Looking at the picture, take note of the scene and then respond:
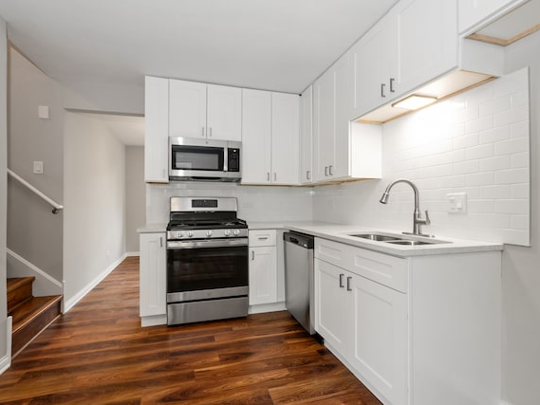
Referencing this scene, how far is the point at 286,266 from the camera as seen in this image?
2865 mm

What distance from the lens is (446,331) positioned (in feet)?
4.72

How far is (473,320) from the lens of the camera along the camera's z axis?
150 centimetres

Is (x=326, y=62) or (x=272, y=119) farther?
(x=272, y=119)

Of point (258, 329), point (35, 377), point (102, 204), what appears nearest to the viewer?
point (35, 377)

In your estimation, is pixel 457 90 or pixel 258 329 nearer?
pixel 457 90

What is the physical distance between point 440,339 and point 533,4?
1.61 m

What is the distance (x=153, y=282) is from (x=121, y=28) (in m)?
2.16

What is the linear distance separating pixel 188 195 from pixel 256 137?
1.06 meters

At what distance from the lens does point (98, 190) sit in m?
3.94

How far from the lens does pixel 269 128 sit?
3163 millimetres

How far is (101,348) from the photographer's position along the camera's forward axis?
2.12m

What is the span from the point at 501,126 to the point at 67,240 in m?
3.90

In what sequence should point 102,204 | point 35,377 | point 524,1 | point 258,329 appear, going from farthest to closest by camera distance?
1. point 102,204
2. point 258,329
3. point 35,377
4. point 524,1

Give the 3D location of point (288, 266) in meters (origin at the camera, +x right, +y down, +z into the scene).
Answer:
(0.18, 0.67, 2.81)

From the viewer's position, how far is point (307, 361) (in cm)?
201

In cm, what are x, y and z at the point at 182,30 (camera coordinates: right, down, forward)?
(-68, -133, 205)

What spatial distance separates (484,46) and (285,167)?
2.04 meters

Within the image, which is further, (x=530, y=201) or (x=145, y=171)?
(x=145, y=171)

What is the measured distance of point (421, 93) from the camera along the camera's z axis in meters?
1.80

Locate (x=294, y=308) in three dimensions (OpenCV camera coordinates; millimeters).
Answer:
(237, 1052, 2670)

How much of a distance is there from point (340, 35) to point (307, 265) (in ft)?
6.28

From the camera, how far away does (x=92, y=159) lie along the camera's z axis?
3.68 metres
